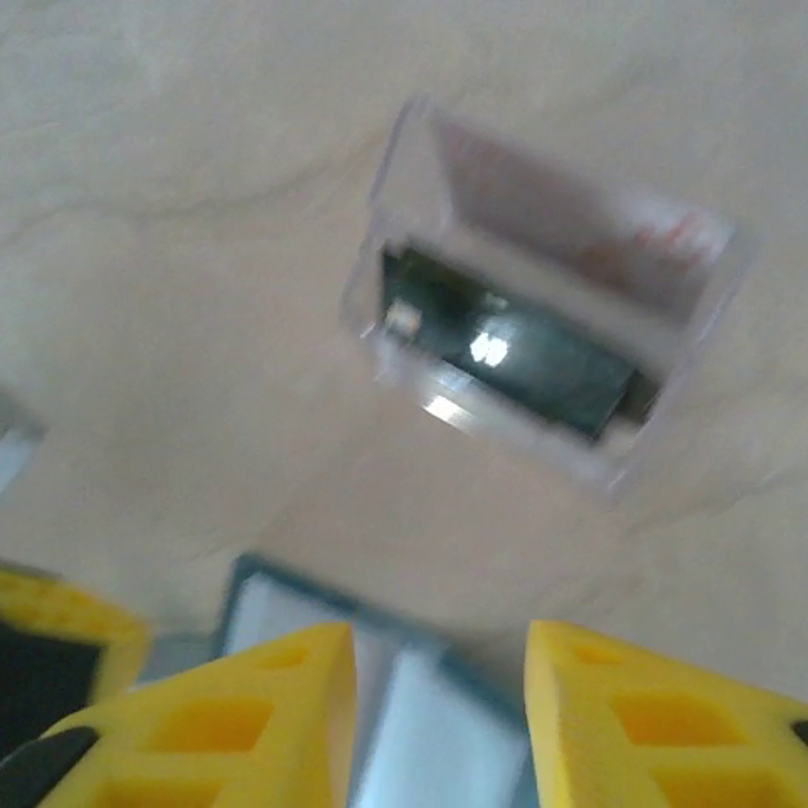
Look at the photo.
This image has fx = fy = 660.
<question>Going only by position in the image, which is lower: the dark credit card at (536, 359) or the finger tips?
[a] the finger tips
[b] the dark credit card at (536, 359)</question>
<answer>[a]</answer>
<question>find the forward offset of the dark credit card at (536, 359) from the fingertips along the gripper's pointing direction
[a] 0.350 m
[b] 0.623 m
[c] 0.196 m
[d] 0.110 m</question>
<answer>[d]</answer>
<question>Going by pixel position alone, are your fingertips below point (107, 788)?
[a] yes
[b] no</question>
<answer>[b]</answer>
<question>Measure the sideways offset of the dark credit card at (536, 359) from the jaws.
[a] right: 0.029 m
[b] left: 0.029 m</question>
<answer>[a]</answer>
